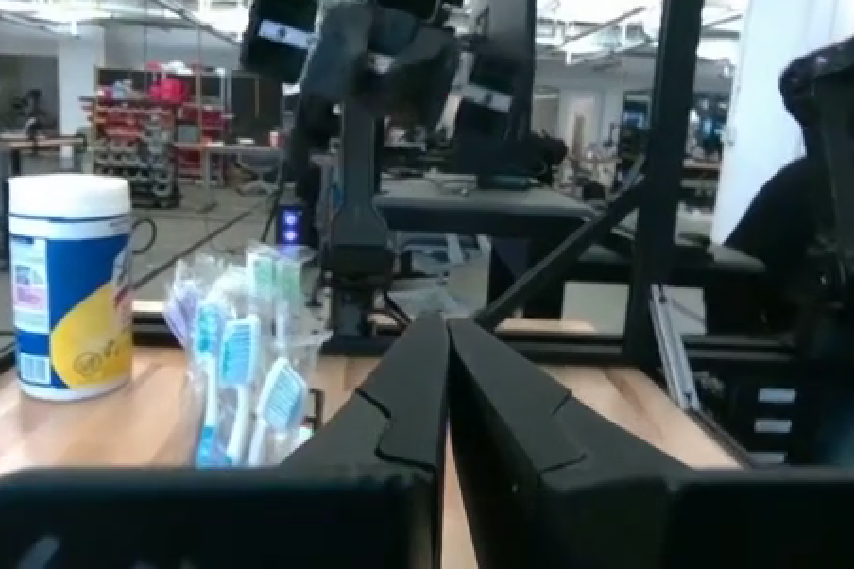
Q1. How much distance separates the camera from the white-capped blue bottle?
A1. Maybe 564 mm.

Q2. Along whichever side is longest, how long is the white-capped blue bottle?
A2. I'd put the white-capped blue bottle at 218 mm.

